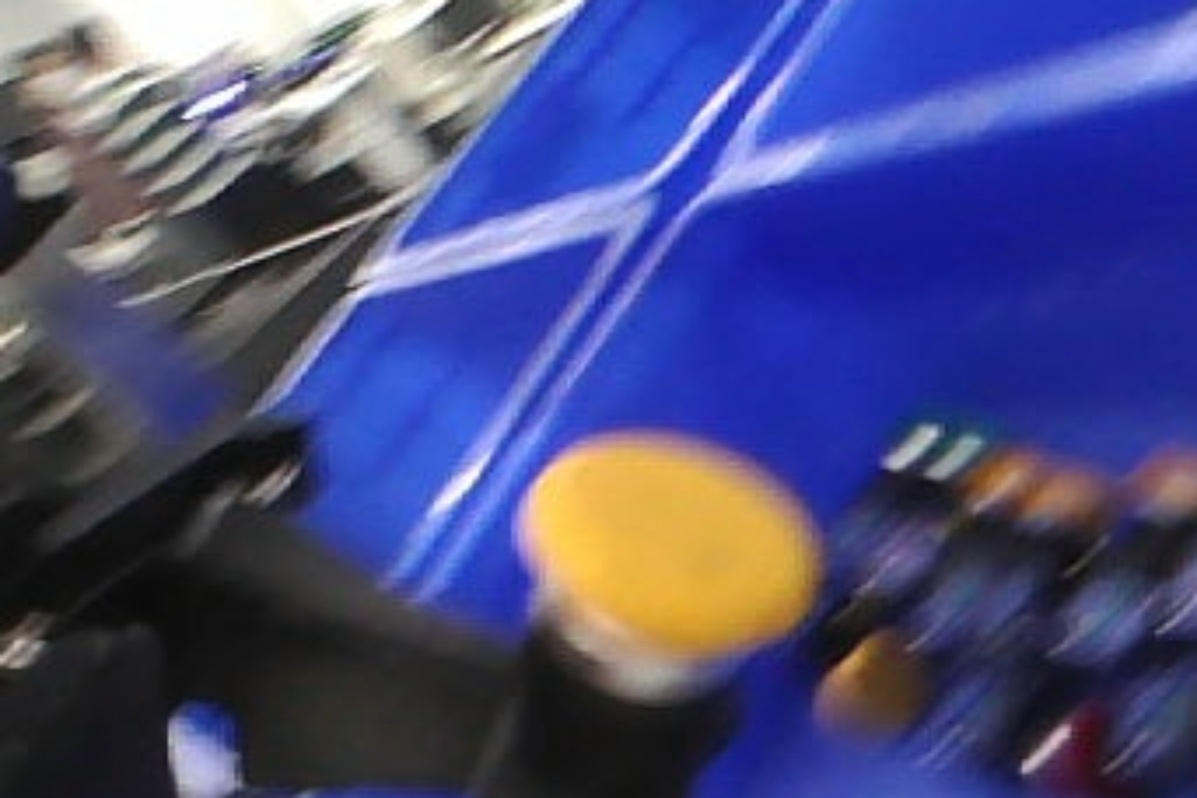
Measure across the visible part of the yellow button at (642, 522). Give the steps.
Actual span ~ 3.8 cm
Edges: (547, 468), (802, 614)
Span in the image = sqrt((802 - 547)**2 + (614 - 468)**2) = 294 px
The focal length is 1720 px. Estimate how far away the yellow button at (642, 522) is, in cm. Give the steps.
Distance = focal length * actual span / span in the image = 1720 * 3.8 / 294 = 22.2 cm
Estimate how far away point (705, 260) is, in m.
0.727
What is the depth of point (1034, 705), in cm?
57.9
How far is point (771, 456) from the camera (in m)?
0.738
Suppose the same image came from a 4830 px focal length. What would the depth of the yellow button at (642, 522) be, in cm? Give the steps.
Distance = focal length * actual span / span in the image = 4830 * 3.8 / 294 = 62.4 cm
